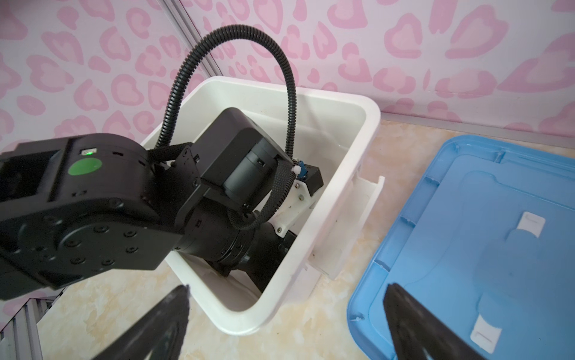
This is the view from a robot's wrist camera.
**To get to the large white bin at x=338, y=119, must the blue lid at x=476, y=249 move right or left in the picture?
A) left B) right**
A)

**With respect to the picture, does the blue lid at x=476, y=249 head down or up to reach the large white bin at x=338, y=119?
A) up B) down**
A)

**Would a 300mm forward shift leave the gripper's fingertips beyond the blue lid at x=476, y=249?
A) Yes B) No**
A)

